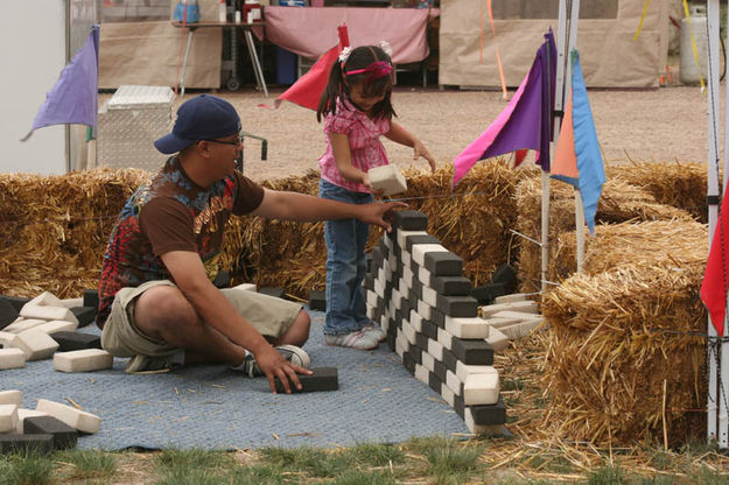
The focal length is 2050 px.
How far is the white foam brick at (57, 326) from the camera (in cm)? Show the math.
Edge pixels: (33, 328), (73, 322)
Real span ~ 20.9 cm
Span in the image = sqrt((73 - 33)**2 + (328 - 322)**2) = 40 px
Depth = focal length * real span / span in the image = 2050 * 20.9 / 40 = 1071.1 cm
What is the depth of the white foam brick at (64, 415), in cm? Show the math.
Edge pixels: (36, 404), (100, 428)
Real span ~ 24.8 cm
Span in the image = sqrt((100 - 36)**2 + (428 - 404)**2) = 68 px
Depth = focal length * real span / span in the image = 2050 * 24.8 / 68 = 747.6 cm
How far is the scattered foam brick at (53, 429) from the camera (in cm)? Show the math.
Edge pixels: (24, 418), (76, 444)
Real span ~ 20.5 cm
Span in the image = sqrt((76 - 24)**2 + (444 - 418)**2) = 58 px
Depth = focal length * real span / span in the image = 2050 * 20.5 / 58 = 724.6 cm
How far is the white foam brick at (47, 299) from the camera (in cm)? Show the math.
Edge pixels: (25, 304), (64, 305)
Real span ~ 21.3 cm
Span in the image = sqrt((64 - 25)**2 + (305 - 304)**2) = 39 px
Depth = focal length * real span / span in the image = 2050 * 21.3 / 39 = 1119.6 cm
